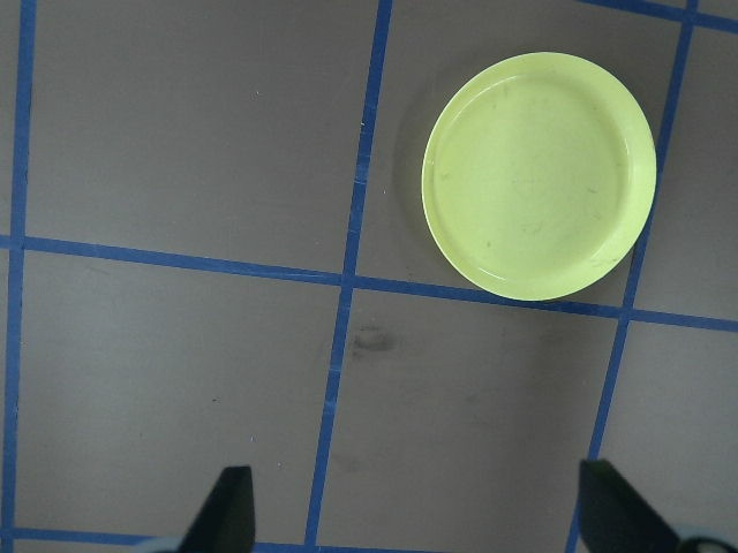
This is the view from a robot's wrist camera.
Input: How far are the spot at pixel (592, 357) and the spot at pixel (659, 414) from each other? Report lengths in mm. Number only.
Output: 87
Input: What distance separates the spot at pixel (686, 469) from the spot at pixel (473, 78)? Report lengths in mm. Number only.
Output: 397
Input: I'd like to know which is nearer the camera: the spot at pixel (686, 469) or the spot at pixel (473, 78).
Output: spot at pixel (473, 78)
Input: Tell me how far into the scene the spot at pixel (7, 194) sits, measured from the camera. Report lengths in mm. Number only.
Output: 381
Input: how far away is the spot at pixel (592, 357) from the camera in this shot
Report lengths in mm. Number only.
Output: 454
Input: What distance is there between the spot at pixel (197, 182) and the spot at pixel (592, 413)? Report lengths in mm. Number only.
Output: 378
